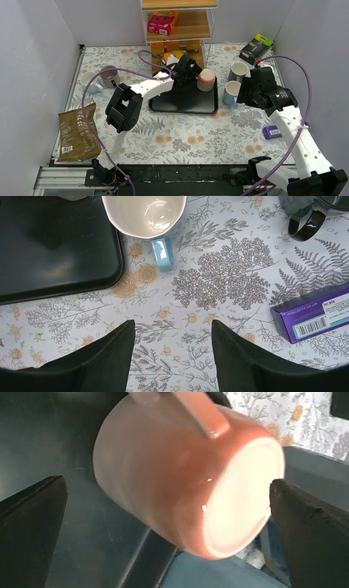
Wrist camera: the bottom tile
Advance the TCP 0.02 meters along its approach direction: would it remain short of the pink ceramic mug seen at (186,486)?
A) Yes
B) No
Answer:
B
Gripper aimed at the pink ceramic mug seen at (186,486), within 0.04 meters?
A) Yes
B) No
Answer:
A
